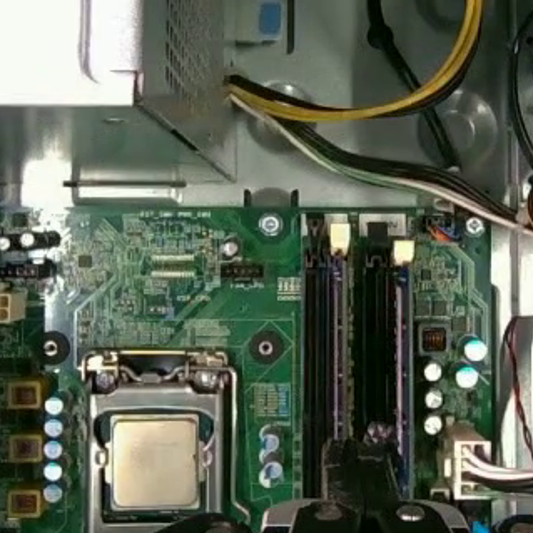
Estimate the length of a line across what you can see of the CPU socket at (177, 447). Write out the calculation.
Real span ≈ 4.8 cm
Opposite edges: (89, 447), (231, 447)
Span in the image = 231 - 89 = 142 px
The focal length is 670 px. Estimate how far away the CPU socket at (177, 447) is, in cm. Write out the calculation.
Distance = focal length · real span / span in the image = 670 · 4.8 / 142 = 22.6 cm
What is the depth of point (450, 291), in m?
0.236
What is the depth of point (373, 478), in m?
0.129
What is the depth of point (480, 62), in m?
0.252
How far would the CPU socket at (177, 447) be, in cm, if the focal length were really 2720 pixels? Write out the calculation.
Distance = focal length · real span / span in the image = 2720 · 4.8 / 142 = 91.9 cm
